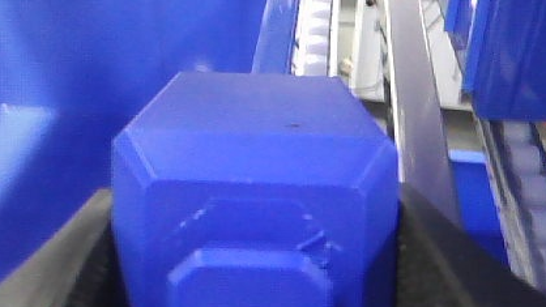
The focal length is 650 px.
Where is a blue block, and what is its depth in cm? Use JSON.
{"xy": [256, 179], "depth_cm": 8.7}
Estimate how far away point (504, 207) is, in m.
0.52
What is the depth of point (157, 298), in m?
0.09
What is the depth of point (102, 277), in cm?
9.8
